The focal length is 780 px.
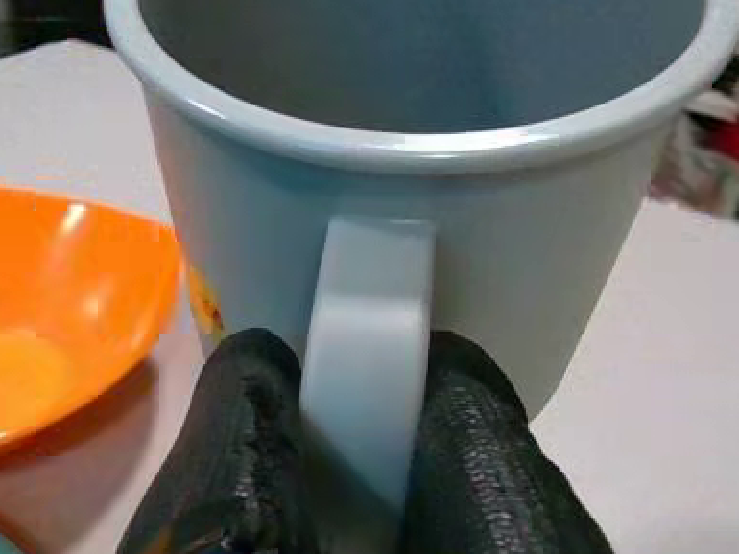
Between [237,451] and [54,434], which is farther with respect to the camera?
[54,434]

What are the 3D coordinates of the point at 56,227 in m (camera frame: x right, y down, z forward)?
(-0.146, -0.023, 0.348)

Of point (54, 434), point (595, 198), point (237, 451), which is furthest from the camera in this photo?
point (54, 434)

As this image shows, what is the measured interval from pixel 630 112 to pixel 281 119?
0.037 metres

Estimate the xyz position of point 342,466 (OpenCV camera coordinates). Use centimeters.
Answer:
(-0.3, 1.8, 7.3)

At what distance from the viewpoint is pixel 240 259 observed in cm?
10.6

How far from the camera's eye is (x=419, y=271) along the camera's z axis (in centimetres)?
8.2

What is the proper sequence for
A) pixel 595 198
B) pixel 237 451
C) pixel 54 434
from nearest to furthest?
pixel 237 451
pixel 595 198
pixel 54 434

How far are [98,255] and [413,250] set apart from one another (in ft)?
0.944

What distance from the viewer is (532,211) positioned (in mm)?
90

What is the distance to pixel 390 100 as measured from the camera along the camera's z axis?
0.544 ft

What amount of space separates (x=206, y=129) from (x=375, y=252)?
2.5 centimetres

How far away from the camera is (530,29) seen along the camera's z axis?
14.4cm

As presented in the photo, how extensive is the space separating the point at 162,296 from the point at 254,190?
0.231 meters

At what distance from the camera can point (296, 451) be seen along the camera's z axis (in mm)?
68

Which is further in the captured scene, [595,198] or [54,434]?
[54,434]

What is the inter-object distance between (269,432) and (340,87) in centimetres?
10.9

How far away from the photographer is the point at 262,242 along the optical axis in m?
0.099

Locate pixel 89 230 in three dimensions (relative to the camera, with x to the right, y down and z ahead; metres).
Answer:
(-0.129, -0.021, 0.345)

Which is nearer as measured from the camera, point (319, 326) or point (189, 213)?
point (319, 326)

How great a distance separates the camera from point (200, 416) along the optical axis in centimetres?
7.1

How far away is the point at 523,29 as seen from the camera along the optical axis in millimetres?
145
